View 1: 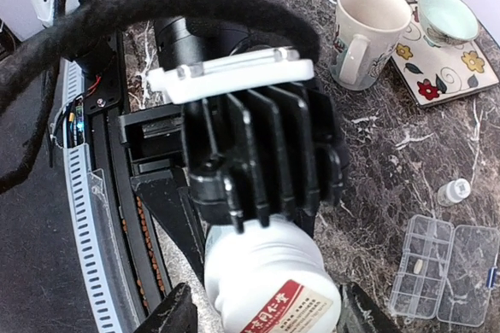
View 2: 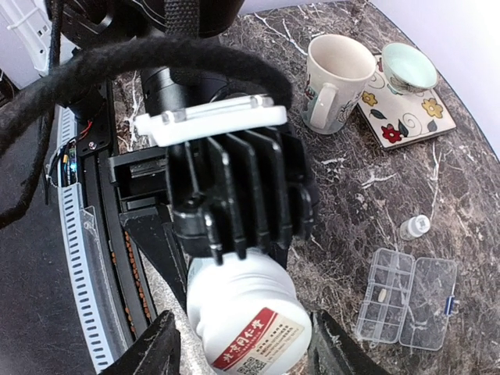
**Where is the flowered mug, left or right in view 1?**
right

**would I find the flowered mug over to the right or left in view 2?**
right

